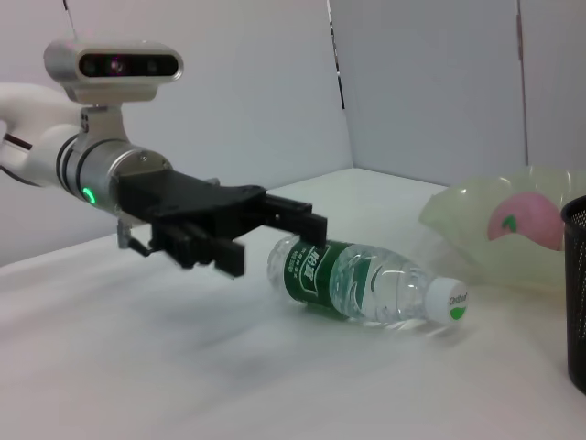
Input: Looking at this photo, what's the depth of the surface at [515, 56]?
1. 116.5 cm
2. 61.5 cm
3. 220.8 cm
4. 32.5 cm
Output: 2.
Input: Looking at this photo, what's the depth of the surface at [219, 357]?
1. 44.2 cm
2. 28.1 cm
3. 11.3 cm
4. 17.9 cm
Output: 1.
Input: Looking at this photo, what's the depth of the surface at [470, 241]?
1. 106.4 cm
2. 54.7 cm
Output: 2.
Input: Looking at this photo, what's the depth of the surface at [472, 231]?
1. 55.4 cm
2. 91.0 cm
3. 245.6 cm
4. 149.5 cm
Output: 1.
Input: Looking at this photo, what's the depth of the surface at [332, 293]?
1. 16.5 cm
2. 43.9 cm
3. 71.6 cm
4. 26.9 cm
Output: 2.
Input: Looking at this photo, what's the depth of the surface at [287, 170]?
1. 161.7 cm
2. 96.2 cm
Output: 2.
